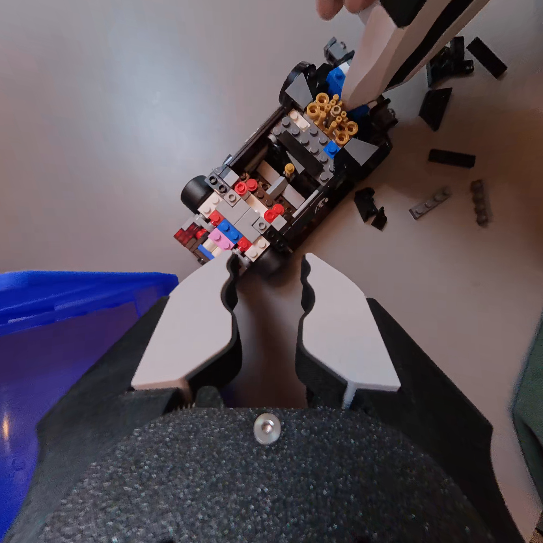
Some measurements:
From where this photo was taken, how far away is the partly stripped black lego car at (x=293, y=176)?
14.8 centimeters
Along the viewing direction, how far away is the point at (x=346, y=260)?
16.9 centimeters
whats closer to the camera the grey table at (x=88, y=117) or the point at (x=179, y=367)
The point at (x=179, y=367)
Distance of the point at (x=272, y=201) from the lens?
14.7 centimeters
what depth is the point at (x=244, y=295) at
16.8 centimeters
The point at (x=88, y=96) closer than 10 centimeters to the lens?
No
